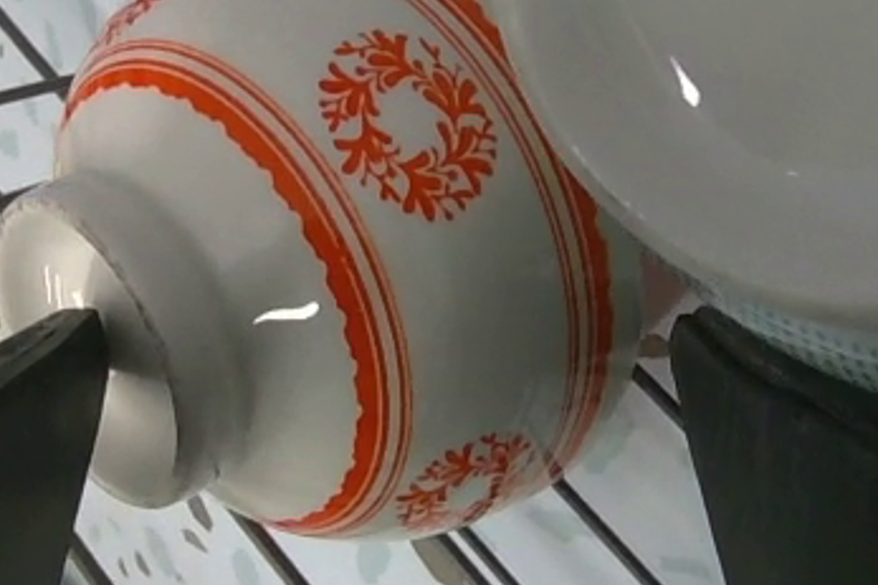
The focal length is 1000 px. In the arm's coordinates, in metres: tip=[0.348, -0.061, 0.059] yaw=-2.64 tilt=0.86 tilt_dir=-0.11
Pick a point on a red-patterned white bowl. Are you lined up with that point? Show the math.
Red-patterned white bowl: pixel (368, 305)
Where the gripper would land if lowered straight down: (387, 332)
Gap right in the picture: about 0.012 m
Gap up in the picture: about 0.016 m
Picture right, in the arm's axes = (cos(yaw), sin(yaw)) = (cos(-2.64), sin(-2.64)) = (-0.877, -0.481)
Picture up, in the arm's axes = (-sin(yaw), cos(yaw)) = (0.481, -0.877)
Move = gap right * picture right + gap up * picture up = 0.012 * (-0.877, -0.481) + 0.016 * (0.481, -0.877) = (-0.003, -0.020) m
New position = tip + move = (0.348, -0.061) + (-0.003, -0.020) = (0.345, -0.081) m
Length of the move = sqrt((-0.003)^2 + (-0.020)^2) = 0.02022 m
Lined up (within 0.02 m)? 0.02022 >= 0.02, so no
